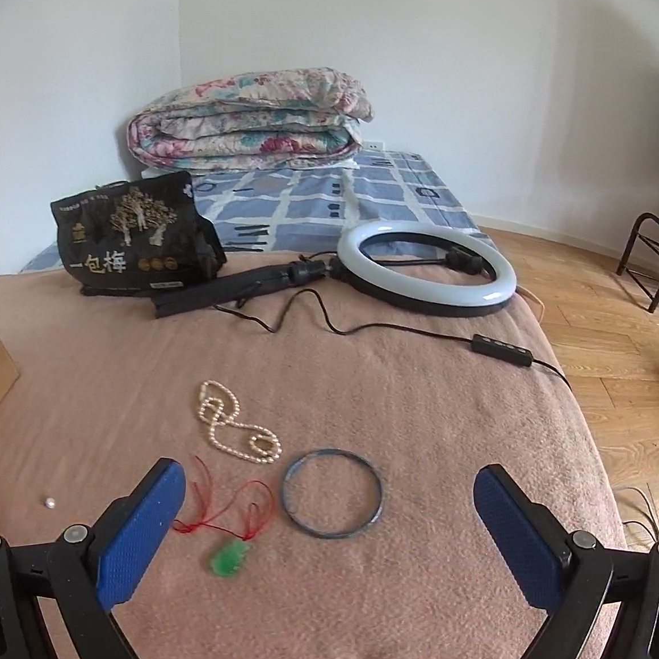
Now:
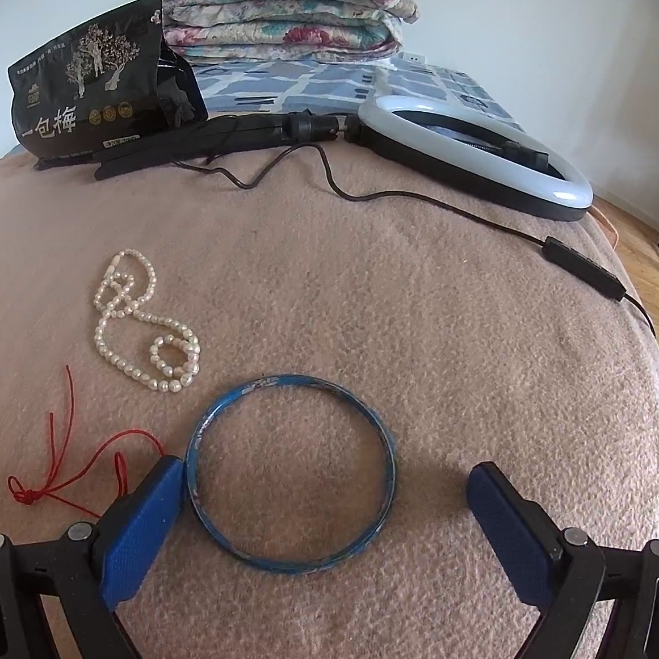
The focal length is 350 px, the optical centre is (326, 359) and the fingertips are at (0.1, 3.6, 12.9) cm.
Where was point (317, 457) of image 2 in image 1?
[348, 484]
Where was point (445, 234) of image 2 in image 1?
[403, 350]
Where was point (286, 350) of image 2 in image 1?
[323, 436]
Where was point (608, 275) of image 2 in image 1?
[518, 351]
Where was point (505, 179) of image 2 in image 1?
[442, 299]
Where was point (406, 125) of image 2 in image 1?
[371, 265]
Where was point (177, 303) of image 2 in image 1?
[256, 416]
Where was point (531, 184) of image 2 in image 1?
[462, 296]
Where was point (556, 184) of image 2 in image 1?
[483, 289]
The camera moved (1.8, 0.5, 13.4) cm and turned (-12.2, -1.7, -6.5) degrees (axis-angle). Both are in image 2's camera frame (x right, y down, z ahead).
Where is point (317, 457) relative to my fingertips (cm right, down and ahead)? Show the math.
Match in image 1: (348, 484)
Lens distortion: too large to triangulate
Estimated depth ≈ 11.3 cm
Right of the camera = (x − centre x) × depth / focal length = (317 − 326) × 11.3 / 350 = -0.3 cm
Down from the camera = (y − centre y) × depth / focal length = (457 − 359) × 11.3 / 350 = 3.2 cm
Offset = (right, down, depth) − fingertips = (-0.3, 3.2, 11.3) − (0.1, 3.6, 12.9) = (-0.4, -0.4, -1.6) cm
Between the fingers? yes
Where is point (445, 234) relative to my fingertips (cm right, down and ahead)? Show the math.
Match in image 1: (403, 350)
Lens distortion: too large to triangulate
Estimated depth ≈ 19.3 cm
Right of the camera ≈ 7.2 cm
Down from the camera ≈ -7.6 cm
Offset = (right, down, depth) − fingertips = (7.2, -7.6, 19.3) − (0.1, 3.6, 12.9) = (7.1, -11.2, 6.4) cm
Between the fingers? no
